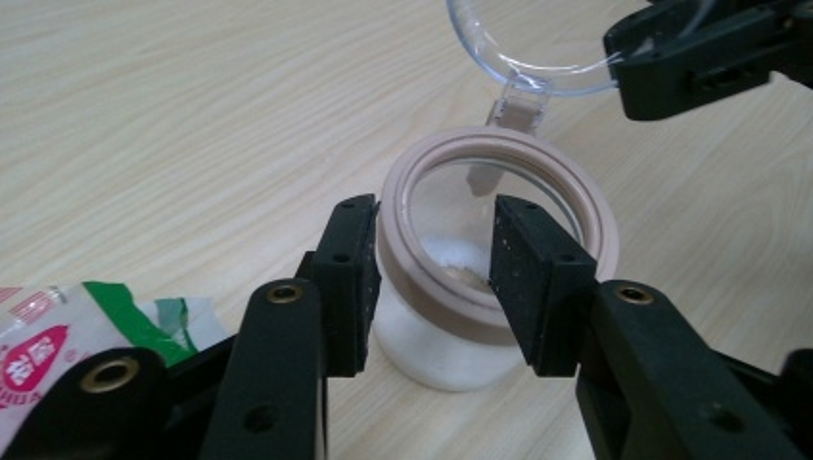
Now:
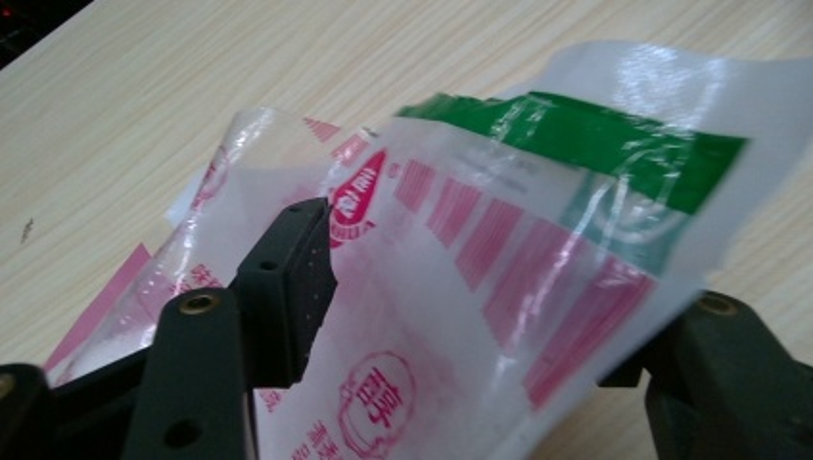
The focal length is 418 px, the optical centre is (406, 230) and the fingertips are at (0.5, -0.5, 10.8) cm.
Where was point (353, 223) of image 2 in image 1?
[23, 391]
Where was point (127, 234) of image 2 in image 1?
out of view
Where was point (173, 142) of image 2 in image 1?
out of view
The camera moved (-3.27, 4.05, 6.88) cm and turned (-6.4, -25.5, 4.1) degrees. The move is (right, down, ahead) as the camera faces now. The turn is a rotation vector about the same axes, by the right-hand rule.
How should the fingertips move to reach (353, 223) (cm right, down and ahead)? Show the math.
Same point in image 1: (23, 391)
Lens distortion: small
Without the rotation = (23, 391) rotated by (6.4, 25.5, -4.1) degrees = (292, 324)
Shift in y = 324 - 223 = 101 px
Pixels from centre = 324 - 230 = 94 px
Depth = (focal length * move down - pixels from centre * move ahead) / shift = (418 * 4.05 - 94 * 6.88) / 101 = (1692.9 - 646.72) / 101 = 1046.18 / 101 = 10.4 cm
Right of the camera = (x - centre x) * depth / focal length = (353 - 406) * 10.4 / 418 = -1.3 cm
Down from the camera = (y - centre y) * depth / focal length = (223 - 230) * 10.4 / 418 = -0.2 cm
Offset = (right, down, depth) - fingertips = (-1.3, -0.2, 10.4) - (0.5, -0.5, 10.8) = (-1.8, 0.3, -0.4) cm
Between the fingers? yes
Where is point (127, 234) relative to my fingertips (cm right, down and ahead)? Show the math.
Same point in image 1: out of view, so can't triangulate
Depth by eye ~ 20.0 cm
Right of the camera ~ -13.5 cm
Down from the camera ~ 0.2 cm
Offset = (right, down, depth) - fingertips = (-13.5, 0.2, 20.0) - (0.5, -0.5, 10.8) = (-14.0, 0.7, 9.2) cm
Between the fingers? no
